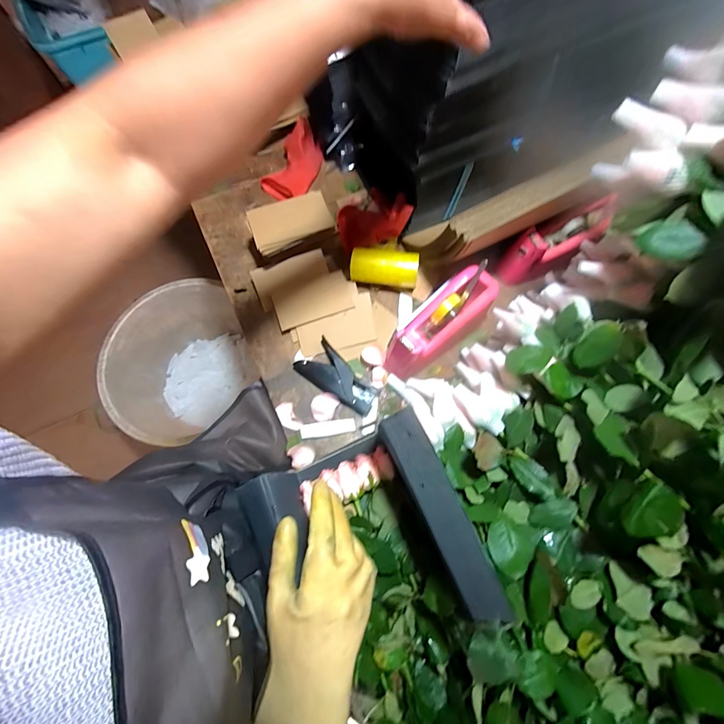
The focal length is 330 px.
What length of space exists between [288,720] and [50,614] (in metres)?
0.202

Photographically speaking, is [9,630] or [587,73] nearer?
[9,630]

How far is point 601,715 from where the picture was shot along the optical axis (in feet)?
1.191

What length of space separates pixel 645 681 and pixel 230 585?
1.494 feet

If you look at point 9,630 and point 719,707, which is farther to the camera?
point 719,707

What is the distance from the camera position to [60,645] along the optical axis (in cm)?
17.3

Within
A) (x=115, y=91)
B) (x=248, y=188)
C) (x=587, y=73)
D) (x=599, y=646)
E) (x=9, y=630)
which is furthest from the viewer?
(x=248, y=188)

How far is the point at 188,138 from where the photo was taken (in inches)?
9.29

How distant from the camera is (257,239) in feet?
1.885

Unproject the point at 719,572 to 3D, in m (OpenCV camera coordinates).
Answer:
(0.383, 0.225, 0.354)

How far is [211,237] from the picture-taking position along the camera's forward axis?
2.188 ft

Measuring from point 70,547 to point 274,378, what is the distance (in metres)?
0.406

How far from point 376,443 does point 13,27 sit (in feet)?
8.769

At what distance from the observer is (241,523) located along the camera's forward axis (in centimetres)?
43.9

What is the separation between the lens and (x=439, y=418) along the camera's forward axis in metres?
0.457

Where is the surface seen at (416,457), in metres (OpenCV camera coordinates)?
(0.059, 0.102, 0.354)

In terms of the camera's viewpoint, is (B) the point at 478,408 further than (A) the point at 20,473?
Yes

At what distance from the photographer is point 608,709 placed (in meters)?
0.371

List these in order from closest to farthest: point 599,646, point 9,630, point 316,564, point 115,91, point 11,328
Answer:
point 9,630
point 11,328
point 115,91
point 316,564
point 599,646

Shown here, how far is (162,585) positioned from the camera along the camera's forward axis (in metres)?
0.222

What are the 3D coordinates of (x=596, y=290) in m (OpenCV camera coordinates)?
(0.317, -0.096, 0.447)

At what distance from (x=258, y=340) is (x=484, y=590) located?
49.2cm

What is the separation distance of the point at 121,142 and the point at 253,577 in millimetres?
434
